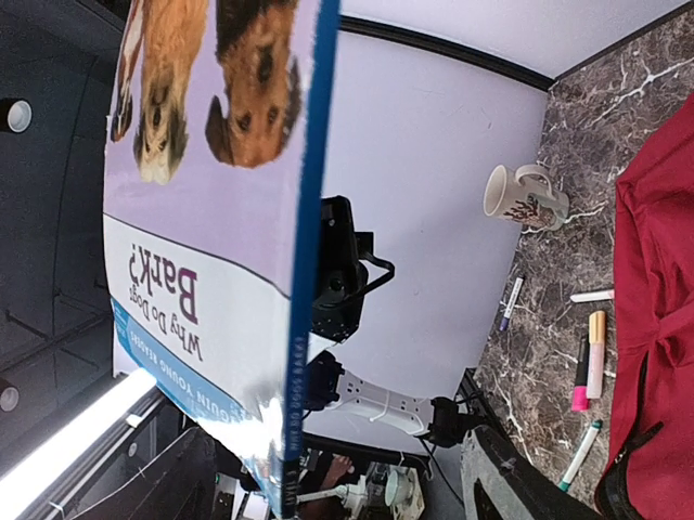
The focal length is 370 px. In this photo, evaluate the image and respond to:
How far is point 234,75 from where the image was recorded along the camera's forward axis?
7.4cm

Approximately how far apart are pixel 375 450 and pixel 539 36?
1.04 metres

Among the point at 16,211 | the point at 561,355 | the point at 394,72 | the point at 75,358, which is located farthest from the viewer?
the point at 75,358

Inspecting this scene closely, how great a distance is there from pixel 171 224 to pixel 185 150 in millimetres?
22

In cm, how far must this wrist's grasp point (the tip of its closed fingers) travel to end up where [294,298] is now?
5.4

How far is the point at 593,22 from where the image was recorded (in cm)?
43.0

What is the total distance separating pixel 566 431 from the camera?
0.41 meters

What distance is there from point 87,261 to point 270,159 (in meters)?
3.88

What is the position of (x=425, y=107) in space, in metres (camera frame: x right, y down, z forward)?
(0.200, -0.343, 0.771)

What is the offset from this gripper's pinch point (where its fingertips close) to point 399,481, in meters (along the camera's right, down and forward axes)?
(0.176, 0.567, 0.813)

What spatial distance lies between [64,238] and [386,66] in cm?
318.4

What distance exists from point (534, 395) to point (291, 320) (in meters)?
0.61

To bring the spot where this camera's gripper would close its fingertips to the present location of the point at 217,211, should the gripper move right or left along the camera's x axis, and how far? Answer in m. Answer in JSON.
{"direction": "left", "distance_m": 0.028}

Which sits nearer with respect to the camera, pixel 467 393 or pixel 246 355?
pixel 246 355

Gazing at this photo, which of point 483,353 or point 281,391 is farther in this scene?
point 483,353

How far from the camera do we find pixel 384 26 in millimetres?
721

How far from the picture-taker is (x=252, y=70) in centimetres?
6.9

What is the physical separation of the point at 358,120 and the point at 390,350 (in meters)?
0.53

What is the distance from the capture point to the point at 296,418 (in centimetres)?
7.0

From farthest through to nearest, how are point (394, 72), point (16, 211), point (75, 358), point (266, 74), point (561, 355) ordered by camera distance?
point (75, 358) → point (16, 211) → point (394, 72) → point (561, 355) → point (266, 74)

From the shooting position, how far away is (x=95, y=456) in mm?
541

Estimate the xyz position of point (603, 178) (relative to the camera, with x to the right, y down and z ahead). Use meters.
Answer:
(0.415, -0.128, 0.466)

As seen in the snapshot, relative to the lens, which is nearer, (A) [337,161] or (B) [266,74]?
(B) [266,74]

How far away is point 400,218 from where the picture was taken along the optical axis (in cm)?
81.0

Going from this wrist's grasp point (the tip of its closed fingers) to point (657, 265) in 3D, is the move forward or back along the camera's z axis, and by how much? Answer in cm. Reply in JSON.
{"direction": "forward", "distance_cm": 20.7}

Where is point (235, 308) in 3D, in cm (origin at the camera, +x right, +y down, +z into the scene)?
(-2.2, 1.0, 7.9)

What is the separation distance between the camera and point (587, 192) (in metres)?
0.51
